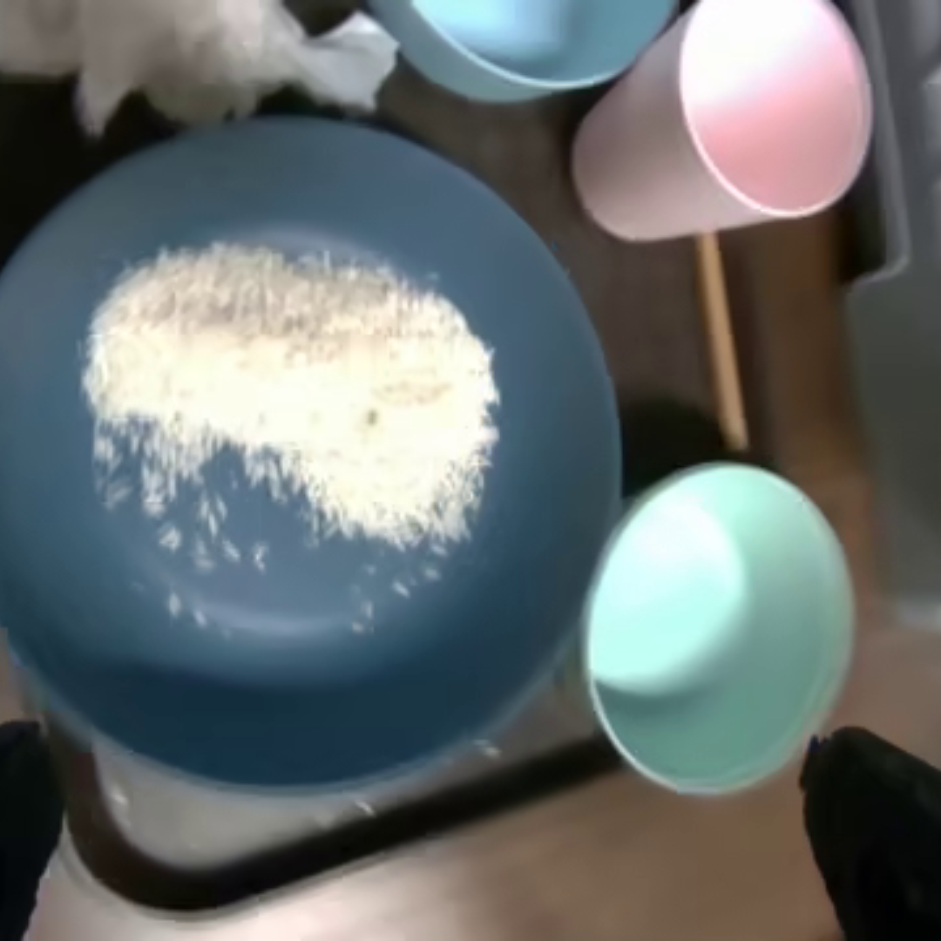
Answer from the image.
camera fixed. does the small pink-and-white cup move left or right to get centred horizontally? -> left
If the robot picked up the large dark blue plate seen at (260,696), which horizontal direction would it need to carry it to reach the small pink-and-white cup? -> right
Does the white tissue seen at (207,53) have to shift right to be in line with the gripper, which stays put? Yes or no? -> yes
To head to the large dark blue plate seen at (260,696), should the white tissue move down or up in the image? -> down
